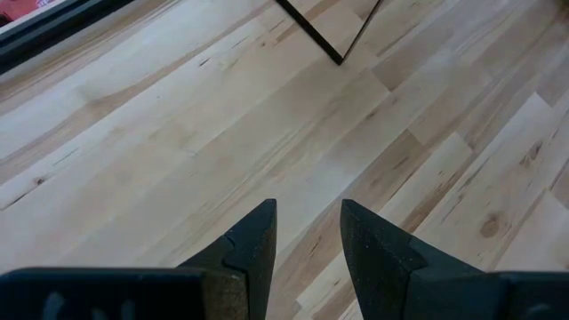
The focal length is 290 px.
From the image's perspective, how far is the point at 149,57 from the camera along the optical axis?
31.4cm

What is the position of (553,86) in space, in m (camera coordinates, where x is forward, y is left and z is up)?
(0.408, -0.382, 0.108)

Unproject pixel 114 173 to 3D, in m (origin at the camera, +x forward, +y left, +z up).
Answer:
(0.283, 0.170, -0.011)

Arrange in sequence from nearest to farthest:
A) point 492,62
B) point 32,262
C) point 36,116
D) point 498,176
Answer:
point 32,262 → point 36,116 → point 498,176 → point 492,62

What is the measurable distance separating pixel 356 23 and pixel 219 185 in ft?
0.884

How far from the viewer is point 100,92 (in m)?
0.296

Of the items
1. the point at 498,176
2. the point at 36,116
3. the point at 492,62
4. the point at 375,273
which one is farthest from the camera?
the point at 492,62

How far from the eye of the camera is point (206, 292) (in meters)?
0.035

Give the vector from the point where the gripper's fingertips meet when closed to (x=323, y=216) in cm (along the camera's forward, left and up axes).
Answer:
(20.0, -2.9, -3.9)

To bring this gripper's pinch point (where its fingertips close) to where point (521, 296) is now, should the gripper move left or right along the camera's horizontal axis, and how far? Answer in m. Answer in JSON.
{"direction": "right", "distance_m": 0.020}

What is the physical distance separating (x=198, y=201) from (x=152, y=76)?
0.145 metres

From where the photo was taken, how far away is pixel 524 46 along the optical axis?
0.415 metres

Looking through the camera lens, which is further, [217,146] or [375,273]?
[217,146]

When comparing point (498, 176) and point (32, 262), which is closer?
point (32, 262)

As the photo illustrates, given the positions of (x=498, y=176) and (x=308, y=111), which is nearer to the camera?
(x=308, y=111)

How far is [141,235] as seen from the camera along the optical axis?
275 mm

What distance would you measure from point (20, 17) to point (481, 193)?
54.6 cm

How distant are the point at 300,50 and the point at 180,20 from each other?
0.144m

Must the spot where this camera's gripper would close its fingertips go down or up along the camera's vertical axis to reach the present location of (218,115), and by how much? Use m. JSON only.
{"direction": "up", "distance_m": 0.071}

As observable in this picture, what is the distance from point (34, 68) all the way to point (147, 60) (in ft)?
0.355

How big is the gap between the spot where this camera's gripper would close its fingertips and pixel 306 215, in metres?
0.201

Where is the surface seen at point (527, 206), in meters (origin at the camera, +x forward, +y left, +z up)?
(0.356, -0.302, -0.055)

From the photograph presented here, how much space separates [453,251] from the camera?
0.327 m

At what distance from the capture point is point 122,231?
27.3 cm

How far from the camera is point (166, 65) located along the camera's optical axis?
315 mm

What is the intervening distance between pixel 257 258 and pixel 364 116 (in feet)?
1.007

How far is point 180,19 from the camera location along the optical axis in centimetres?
33.0
